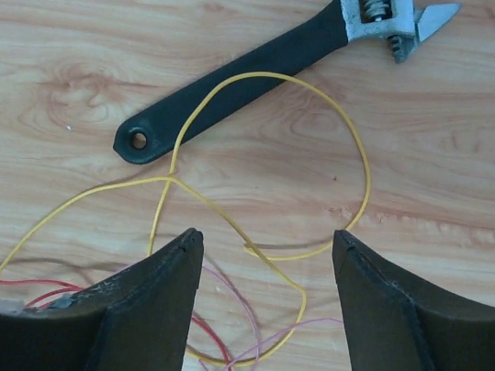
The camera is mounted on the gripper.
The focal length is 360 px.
(1) Gripper needs to go left or right to reach the small wrench?
Solution: Right.
(2) Along the tool's pointing axis, how far past the tip is the small wrench?
Solution: Roughly 0.10 metres.
